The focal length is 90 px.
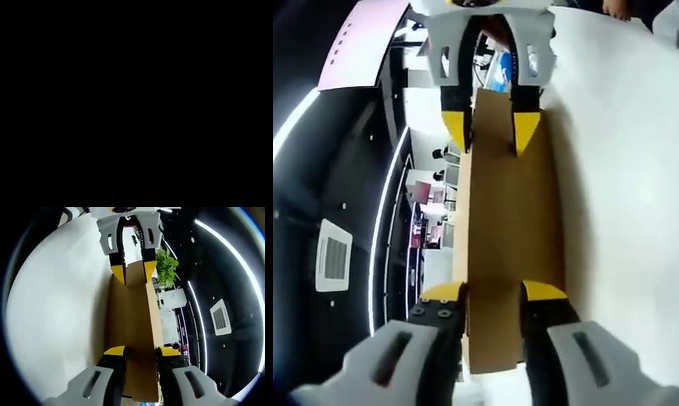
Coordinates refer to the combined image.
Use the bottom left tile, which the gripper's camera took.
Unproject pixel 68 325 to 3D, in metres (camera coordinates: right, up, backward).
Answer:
(-0.097, -0.024, -0.089)

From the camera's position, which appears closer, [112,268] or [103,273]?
[112,268]

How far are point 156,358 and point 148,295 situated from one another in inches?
3.70

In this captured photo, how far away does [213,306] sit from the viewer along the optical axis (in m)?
2.022

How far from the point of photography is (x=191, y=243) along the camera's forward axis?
7.361 ft

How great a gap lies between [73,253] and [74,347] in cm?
16.0

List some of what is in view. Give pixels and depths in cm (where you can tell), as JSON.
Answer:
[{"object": "table", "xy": [58, 302]}, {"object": "lid", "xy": [130, 315], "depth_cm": 13.2}, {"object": "vent", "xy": [219, 316]}, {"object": "green plant", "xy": [167, 269], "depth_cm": 66.6}]

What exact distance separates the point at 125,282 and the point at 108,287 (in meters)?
0.062

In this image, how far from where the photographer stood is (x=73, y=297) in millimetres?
107

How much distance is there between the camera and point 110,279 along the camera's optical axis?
0.725ft

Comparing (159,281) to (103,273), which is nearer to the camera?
(103,273)

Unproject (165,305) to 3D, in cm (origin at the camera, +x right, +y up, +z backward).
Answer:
(167.1, 16.2, -517.9)

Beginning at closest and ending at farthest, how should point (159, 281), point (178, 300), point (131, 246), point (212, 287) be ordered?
point (131, 246)
point (159, 281)
point (212, 287)
point (178, 300)

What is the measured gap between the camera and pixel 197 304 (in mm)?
3396

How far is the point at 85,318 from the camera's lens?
12.5 cm

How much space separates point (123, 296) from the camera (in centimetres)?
15.4

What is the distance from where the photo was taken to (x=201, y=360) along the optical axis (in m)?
3.024

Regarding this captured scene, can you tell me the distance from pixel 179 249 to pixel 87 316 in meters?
4.938
